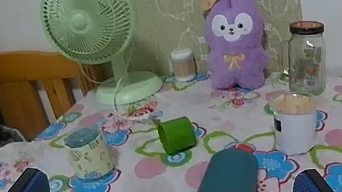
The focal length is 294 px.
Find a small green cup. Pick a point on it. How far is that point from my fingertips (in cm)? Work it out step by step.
Where the fingertips would meet: pixel (173, 168), depth ≈ 12.9 cm
Small green cup: pixel (175, 135), depth ≈ 44.2 cm
Ahead = object depth - fingertip depth = 44.2 - 12.9 = 31.3 cm
Right of the fingertips ≈ 0.5 cm
Down from the fingertips ≈ 3.6 cm
Total distance = √(ahead² + right² + down²) = √(31.3² + 0.5² + 3.6²) = 31.5 cm
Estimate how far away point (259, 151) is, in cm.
42.2
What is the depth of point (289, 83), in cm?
58.0
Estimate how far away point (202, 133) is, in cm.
50.3
